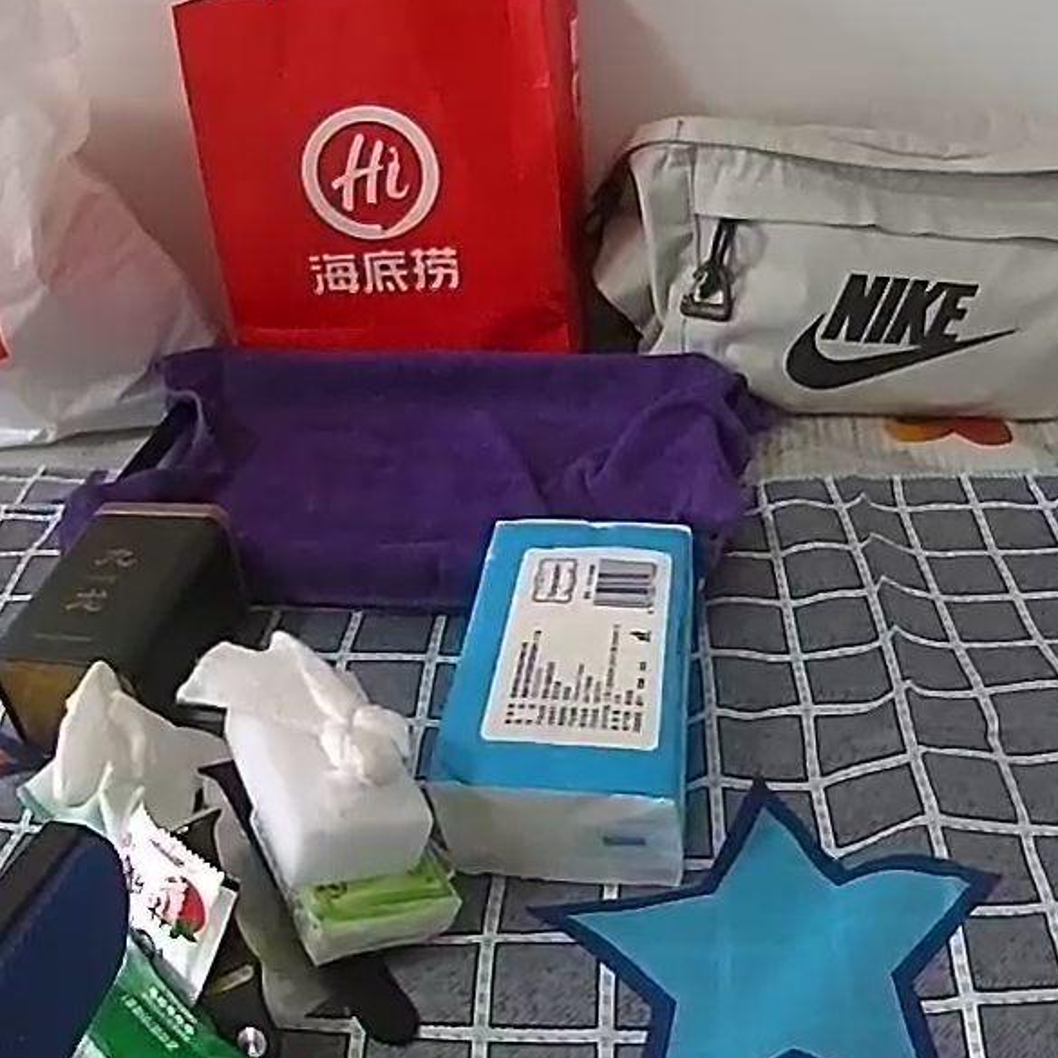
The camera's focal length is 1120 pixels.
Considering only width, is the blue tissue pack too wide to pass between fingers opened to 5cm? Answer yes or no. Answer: Yes.
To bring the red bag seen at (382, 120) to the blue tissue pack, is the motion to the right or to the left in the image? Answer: right
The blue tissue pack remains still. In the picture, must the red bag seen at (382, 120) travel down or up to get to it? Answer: down
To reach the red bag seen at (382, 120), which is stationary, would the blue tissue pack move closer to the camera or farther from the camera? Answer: farther
